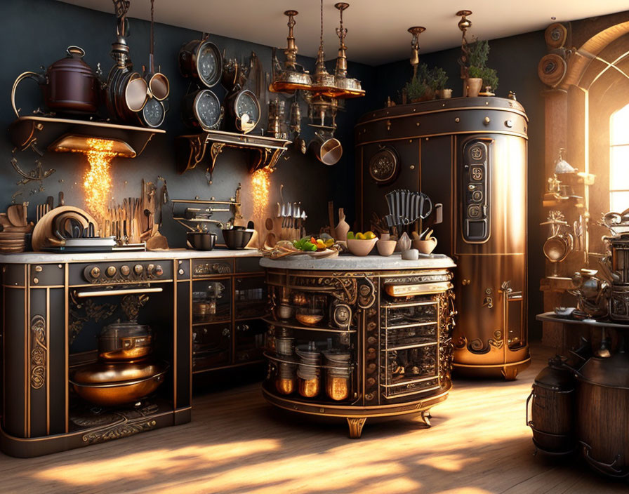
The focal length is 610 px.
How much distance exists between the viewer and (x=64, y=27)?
15.2ft

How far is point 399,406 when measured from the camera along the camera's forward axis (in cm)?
379

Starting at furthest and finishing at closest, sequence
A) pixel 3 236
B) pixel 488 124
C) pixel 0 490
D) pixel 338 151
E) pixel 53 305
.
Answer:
pixel 338 151, pixel 488 124, pixel 3 236, pixel 53 305, pixel 0 490

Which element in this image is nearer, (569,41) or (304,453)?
(304,453)

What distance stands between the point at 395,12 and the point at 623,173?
8.30ft

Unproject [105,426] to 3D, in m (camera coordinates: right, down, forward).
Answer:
(-1.31, 1.12, 3.79)

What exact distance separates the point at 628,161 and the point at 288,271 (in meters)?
3.53

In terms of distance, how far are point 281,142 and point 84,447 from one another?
10.2 feet

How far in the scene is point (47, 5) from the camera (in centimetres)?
456

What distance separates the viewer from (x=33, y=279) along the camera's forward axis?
3.50 m

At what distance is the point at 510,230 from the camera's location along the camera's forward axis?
5.20 meters

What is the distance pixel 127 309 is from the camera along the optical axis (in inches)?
184

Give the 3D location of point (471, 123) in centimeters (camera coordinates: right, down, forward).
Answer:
(133, -104, 513)

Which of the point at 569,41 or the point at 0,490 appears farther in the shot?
the point at 569,41

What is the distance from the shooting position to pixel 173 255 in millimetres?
4031

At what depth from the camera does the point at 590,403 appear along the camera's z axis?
3094 mm

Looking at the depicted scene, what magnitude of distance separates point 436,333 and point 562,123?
286 cm

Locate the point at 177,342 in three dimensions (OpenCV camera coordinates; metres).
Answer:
(-0.92, 0.64, 4.08)

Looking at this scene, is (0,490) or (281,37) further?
(281,37)

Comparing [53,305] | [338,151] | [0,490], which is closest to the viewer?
[0,490]

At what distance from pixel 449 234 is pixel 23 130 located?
11.3ft

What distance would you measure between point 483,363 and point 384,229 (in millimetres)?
1496

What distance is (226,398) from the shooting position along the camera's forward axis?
4.72 m
